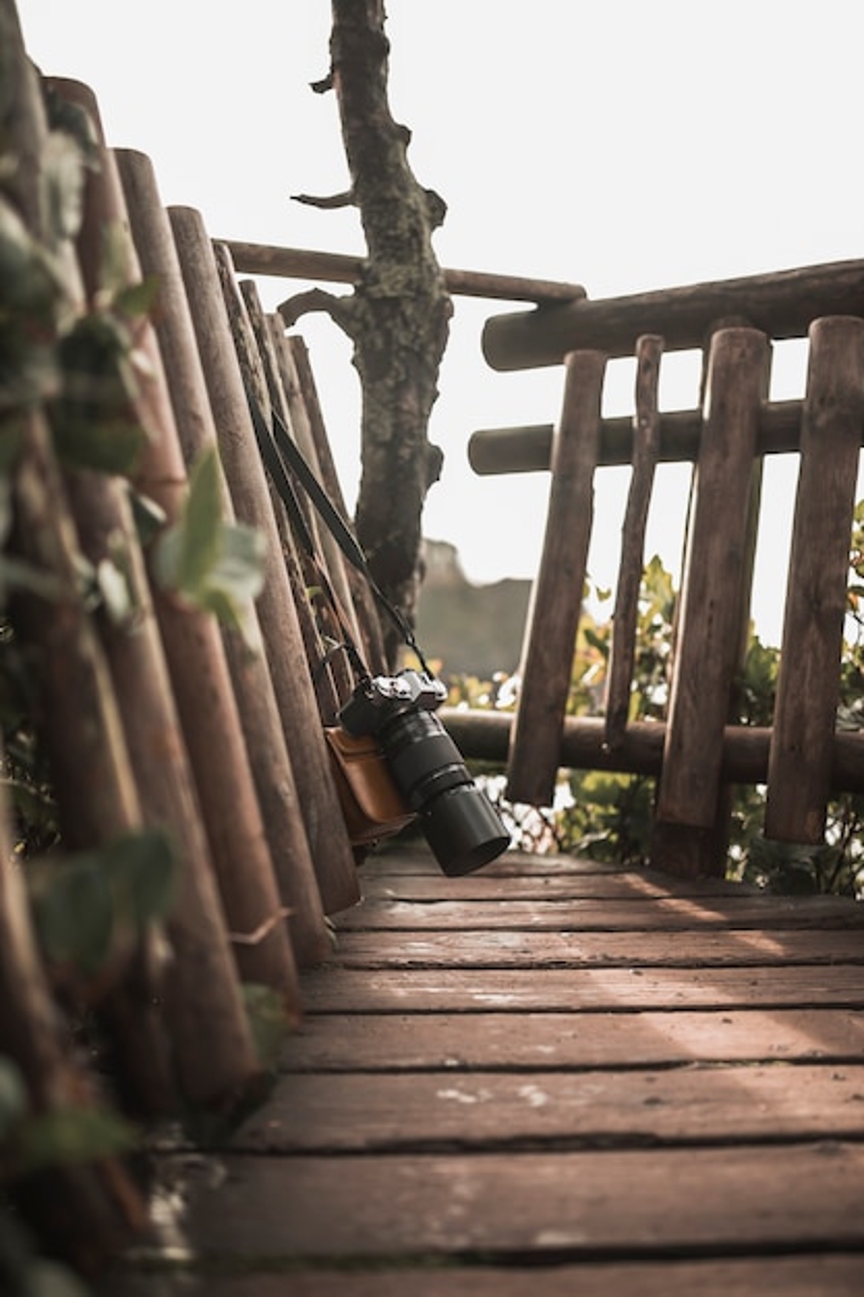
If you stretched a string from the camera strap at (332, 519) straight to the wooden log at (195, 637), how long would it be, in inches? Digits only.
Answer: 26.1
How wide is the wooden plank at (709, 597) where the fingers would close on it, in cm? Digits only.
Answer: 7.7
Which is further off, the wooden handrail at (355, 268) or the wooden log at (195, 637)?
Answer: wooden handrail
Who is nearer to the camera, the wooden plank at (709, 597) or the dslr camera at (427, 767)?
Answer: dslr camera
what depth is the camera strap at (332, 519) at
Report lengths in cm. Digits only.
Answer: 224.2
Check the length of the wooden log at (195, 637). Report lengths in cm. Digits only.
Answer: 86.8
